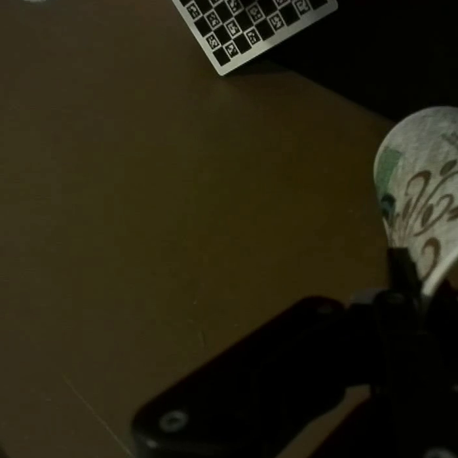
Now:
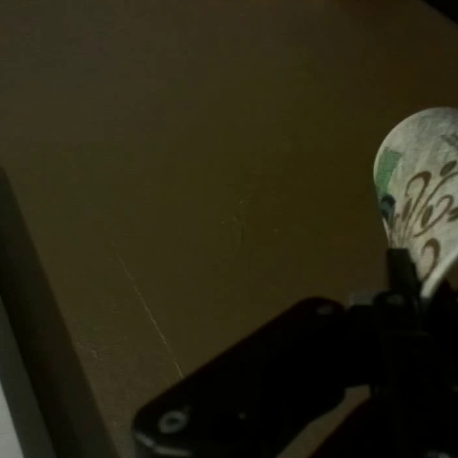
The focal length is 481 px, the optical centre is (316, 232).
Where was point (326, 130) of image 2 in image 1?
[263, 219]
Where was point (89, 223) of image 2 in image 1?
[31, 358]
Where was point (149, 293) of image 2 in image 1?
[116, 422]
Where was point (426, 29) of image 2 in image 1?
[333, 114]
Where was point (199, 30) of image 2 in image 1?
[113, 138]
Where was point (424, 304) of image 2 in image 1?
on the gripper
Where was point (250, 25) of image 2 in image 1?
[165, 127]
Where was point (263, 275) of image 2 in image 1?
hidden
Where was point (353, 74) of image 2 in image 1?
[276, 163]
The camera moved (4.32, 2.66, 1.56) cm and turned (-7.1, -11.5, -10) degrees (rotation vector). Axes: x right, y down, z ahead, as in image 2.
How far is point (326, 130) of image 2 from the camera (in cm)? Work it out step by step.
In image 1: (263, 219)
Lens distortion: small
Corrected for the turn = (263, 219) rotated by (7.1, 11.5, 10) degrees = (368, 158)
Parallax in x = 368 − 326 = 42 px
Pixels from centre = 368 − 316 = 52 px
Depth = (focal length × move right − pixels from centre × move ahead) ÷ parallax = (481 × 4.32 − 52 × 1.56) ÷ 42 = (2077.92 − 81.12) ÷ 42 = 1996.8 ÷ 42 = 47.5 cm
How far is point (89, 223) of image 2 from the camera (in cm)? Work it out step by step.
In image 1: (31, 358)
Lens distortion: small
Corrected for the turn = (31, 358) rotated by (7.1, 11.5, 10) degrees = (142, 250)
Parallax in x = 142 − 89 = 53 px
Pixels from centre = 142 − 316 = -174 px
Depth = (focal length × move right − pixels from centre × move ahead) ÷ parallax = (481 × 4.32 − (-174) × 1.56) ÷ 53 = (2077.92 − (-271.44)) ÷ 53 = 2349.36 ÷ 53 = 44.3 cm
